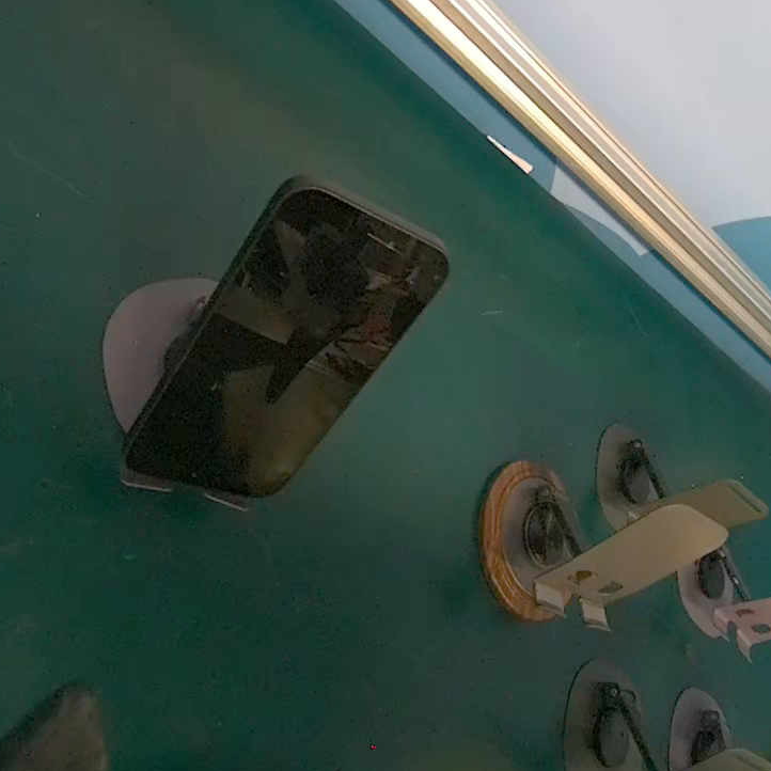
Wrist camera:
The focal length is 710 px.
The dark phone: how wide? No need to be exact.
7 cm
